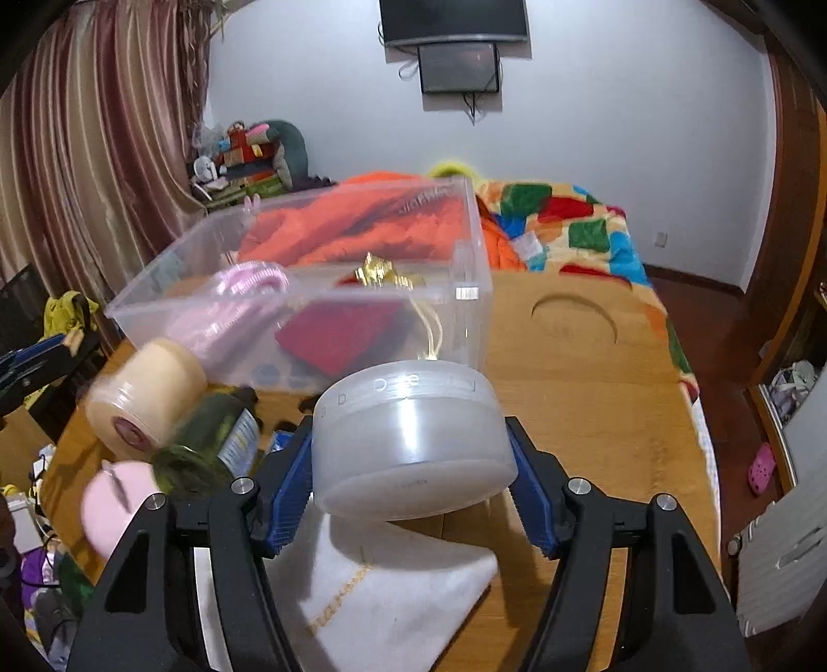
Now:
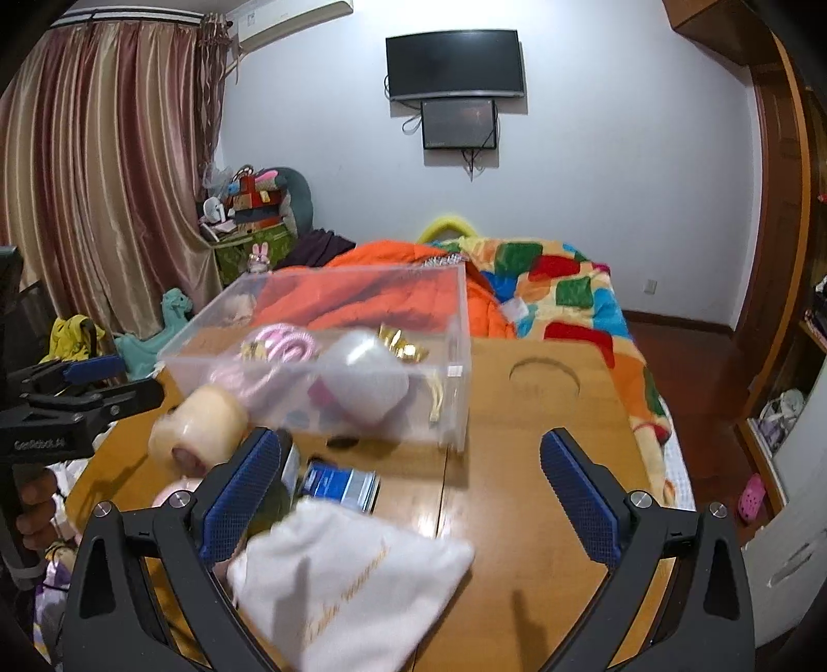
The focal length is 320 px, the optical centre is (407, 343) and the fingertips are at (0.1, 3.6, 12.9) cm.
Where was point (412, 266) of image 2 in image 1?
[410, 196]
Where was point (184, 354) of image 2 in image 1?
[135, 306]
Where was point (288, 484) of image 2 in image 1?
[236, 458]
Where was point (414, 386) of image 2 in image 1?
[409, 322]
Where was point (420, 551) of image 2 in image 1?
[418, 567]
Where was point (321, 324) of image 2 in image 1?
[303, 262]
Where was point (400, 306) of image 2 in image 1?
[396, 237]
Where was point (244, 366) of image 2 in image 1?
[200, 311]
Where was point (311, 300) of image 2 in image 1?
[295, 237]
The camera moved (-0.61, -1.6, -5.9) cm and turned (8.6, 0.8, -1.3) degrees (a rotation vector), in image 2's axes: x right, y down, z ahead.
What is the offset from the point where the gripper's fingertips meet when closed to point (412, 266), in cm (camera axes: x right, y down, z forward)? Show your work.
Same point in image 1: (410, 196)
Lens distortion: too large to triangulate
Depth ≈ 30.4 cm
Right of the camera = (x - centre x) × depth / focal length = (412 - 407) × 30.4 / 320 = 0.5 cm
Down from the camera = (y - centre y) × depth / focal length = (266 - 343) × 30.4 / 320 = -7.3 cm
From the fingertips = (right, down, depth) - fingertips = (0.5, -7.3, 30.4) - (0.1, 3.6, 12.9) = (0.4, -10.9, 17.5) cm
Would closing now pinch that exact spot? no
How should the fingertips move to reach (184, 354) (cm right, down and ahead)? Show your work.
Same point in image 1: (135, 306)
Lens distortion: too large to triangulate
Depth ≈ 24.2 cm
Right of the camera ≈ -20.4 cm
Down from the camera ≈ 1.1 cm
From the fingertips = (right, down, depth) - fingertips = (-20.4, 1.1, 24.2) - (0.1, 3.6, 12.9) = (-20.5, -2.5, 11.3) cm
Would closing now pinch that exact spot? no
